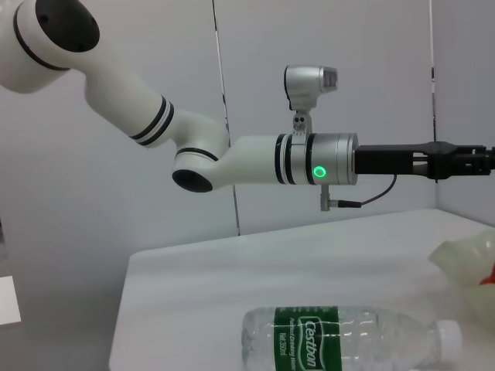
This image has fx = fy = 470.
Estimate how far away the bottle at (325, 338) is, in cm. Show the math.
True span ≈ 17.6 cm
Opposite edges: (241, 338), (461, 338)
Span in the image = 461 - 241 = 220 px
Depth = focal length · true span / span in the image = 470 · 17.6 / 220 = 37.6 cm
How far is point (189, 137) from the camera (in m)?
0.545
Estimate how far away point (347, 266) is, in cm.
65.9
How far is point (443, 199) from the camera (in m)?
0.914
